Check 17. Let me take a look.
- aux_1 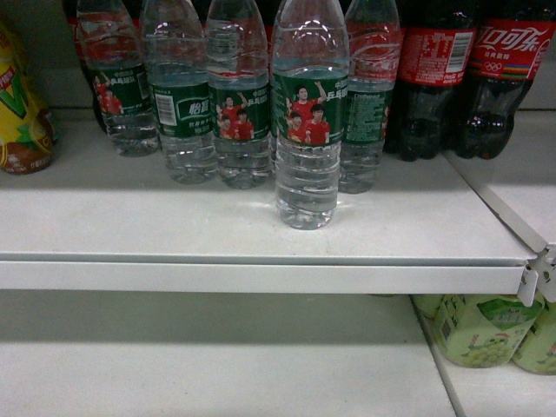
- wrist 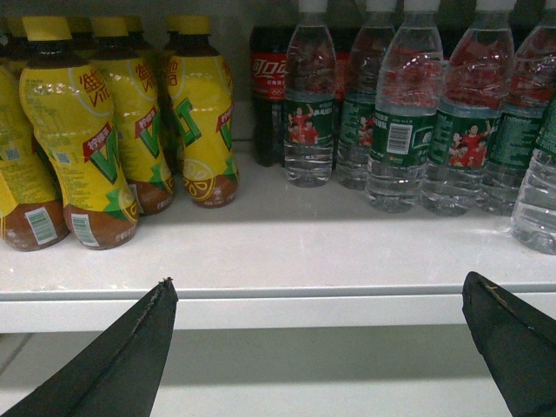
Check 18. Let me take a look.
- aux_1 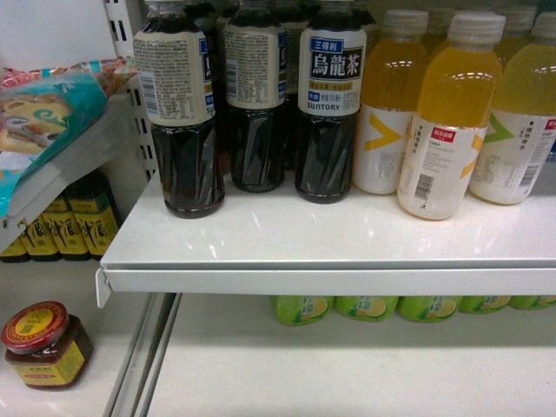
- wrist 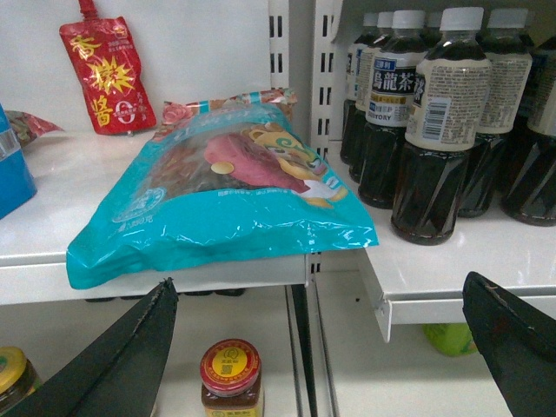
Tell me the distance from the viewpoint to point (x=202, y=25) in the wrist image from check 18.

approx. 48.4 cm

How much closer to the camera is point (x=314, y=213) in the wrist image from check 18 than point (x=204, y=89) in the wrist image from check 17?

9.3 cm

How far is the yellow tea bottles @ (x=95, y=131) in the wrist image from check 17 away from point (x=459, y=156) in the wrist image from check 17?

approx. 34.9 cm

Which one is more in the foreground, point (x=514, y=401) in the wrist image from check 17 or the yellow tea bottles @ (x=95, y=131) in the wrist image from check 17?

point (x=514, y=401) in the wrist image from check 17

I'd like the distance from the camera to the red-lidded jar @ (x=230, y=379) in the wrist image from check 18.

approx. 39.9 cm

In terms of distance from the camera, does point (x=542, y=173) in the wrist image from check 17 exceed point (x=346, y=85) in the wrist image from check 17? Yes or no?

no

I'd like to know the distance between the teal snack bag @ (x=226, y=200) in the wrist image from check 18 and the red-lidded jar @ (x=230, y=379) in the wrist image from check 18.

approx. 24.3 cm

